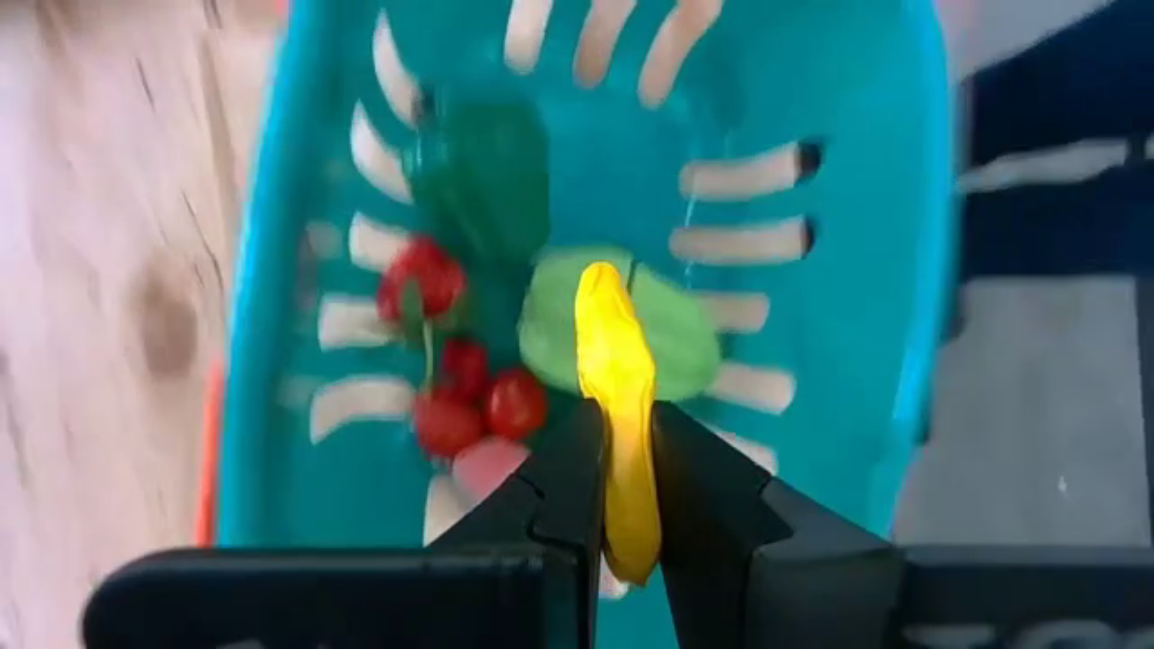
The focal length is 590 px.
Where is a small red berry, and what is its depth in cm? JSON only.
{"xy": [514, 399], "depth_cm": 20.9}
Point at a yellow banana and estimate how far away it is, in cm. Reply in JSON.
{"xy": [615, 359], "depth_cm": 10.9}
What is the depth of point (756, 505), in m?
0.07
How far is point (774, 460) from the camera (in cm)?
19.4
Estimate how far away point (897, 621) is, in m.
0.04
